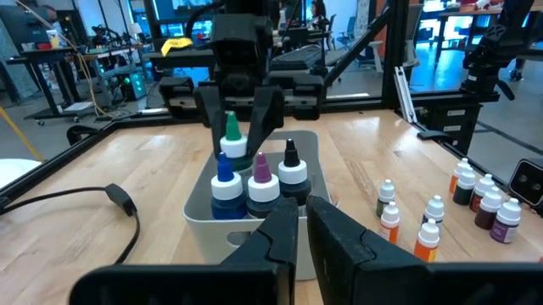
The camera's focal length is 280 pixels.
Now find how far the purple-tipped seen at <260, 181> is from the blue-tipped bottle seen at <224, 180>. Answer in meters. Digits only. 0.036
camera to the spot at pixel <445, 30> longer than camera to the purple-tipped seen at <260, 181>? yes
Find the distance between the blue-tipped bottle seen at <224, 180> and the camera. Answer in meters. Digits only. 0.252
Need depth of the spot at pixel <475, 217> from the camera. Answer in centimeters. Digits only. 31.8
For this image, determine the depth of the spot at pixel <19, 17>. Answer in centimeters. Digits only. 315.8
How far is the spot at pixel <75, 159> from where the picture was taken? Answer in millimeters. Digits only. 562
